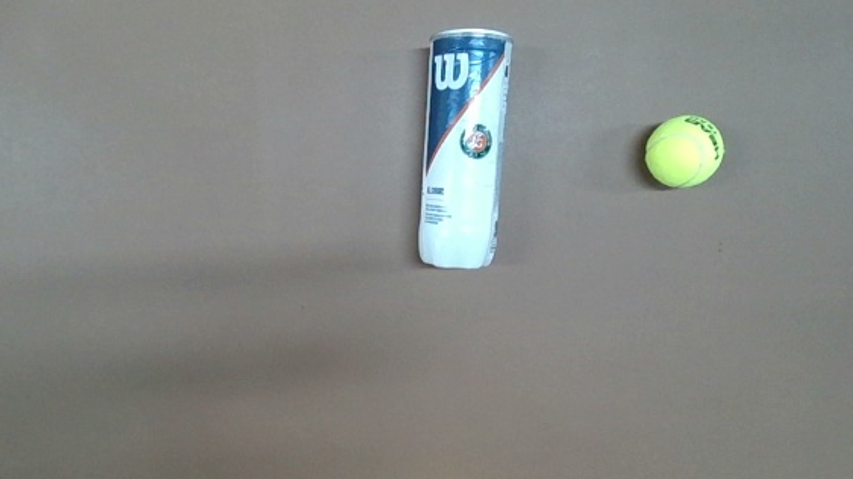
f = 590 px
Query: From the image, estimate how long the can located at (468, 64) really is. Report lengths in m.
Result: 0.208
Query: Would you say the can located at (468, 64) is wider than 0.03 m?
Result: yes
